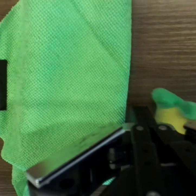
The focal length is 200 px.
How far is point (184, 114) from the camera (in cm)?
15.1
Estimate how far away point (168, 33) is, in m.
0.171
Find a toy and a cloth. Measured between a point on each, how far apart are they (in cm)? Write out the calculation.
Toy: pixel (191, 110), depth ≈ 15.3 cm
Cloth: pixel (64, 75), depth ≈ 17.1 cm
Offset in the image plane ≈ 10.5 cm
Depth offset = 17.1 - 15.3 = 1.8 cm
Straight-line distance = sqrt(offset in the image plane^2 + depth offset^2) = sqrt(10.5^2 + 1.8^2) = 10.7 cm
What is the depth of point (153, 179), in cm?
7.5
